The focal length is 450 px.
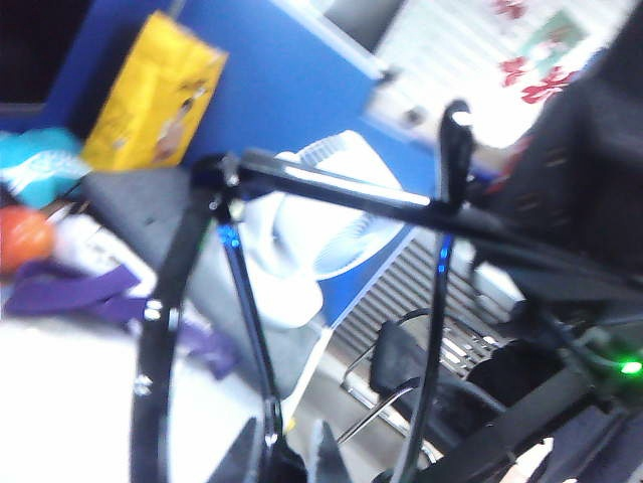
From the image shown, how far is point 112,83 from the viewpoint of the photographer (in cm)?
81.3

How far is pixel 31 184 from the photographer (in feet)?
1.999

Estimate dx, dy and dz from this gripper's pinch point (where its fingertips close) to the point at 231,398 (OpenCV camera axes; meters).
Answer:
(-0.122, 0.170, 0.515)

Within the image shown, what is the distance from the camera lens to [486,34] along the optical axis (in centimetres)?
206.2

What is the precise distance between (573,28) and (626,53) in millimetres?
2248

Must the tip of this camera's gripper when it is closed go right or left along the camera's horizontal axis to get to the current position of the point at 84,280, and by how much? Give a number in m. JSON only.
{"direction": "left", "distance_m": 0.263}

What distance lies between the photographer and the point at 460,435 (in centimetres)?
157.9

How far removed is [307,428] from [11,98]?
5.136 feet

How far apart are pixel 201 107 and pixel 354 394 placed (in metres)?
1.630

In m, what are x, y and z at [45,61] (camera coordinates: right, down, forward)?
(-0.307, -0.195, 0.493)

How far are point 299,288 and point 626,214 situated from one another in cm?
69.8

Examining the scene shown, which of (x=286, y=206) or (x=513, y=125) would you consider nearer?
(x=286, y=206)

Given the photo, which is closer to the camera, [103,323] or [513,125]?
[103,323]

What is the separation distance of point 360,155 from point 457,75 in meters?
1.657

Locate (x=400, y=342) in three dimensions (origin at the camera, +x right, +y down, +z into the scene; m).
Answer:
(0.289, 0.410, 1.876)

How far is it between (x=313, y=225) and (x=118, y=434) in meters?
0.352

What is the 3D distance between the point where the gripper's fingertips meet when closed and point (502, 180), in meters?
0.097

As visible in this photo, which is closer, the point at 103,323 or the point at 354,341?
the point at 103,323

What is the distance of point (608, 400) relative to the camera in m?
0.436

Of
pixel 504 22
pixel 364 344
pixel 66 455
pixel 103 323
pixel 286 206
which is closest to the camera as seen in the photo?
pixel 66 455

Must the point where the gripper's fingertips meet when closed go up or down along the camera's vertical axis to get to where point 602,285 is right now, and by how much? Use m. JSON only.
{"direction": "up", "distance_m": 0.027}

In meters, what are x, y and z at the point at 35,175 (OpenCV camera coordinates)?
(-0.397, -0.091, 0.619)

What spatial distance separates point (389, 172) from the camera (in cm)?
82.4

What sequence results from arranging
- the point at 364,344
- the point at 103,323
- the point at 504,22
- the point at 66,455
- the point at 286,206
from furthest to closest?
1. the point at 364,344
2. the point at 504,22
3. the point at 286,206
4. the point at 103,323
5. the point at 66,455

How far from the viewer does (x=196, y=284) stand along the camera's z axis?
0.647 meters

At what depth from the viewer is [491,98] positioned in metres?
2.101

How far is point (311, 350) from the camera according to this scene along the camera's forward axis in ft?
2.605
